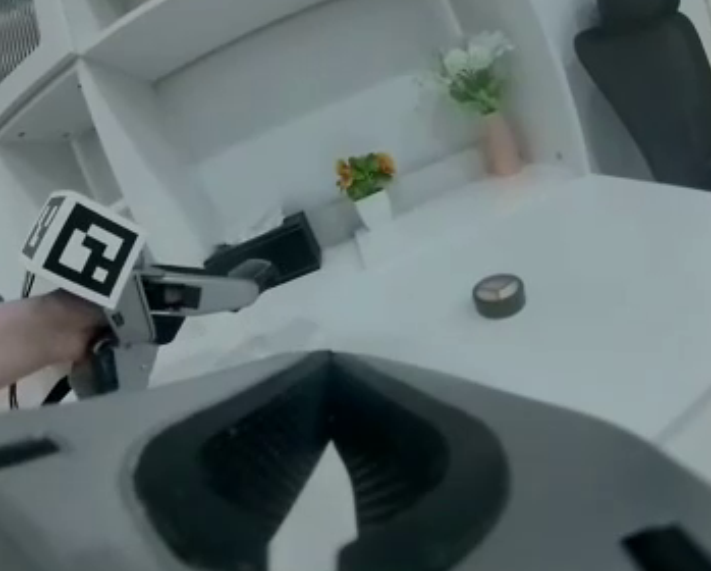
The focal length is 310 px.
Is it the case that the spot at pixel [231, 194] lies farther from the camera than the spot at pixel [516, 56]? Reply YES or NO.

YES.

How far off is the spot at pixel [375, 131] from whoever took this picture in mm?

Around 602 mm.

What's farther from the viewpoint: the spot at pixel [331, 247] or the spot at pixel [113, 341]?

The spot at pixel [331, 247] is further away.

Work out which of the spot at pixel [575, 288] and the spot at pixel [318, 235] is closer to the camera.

The spot at pixel [575, 288] is nearer the lens.

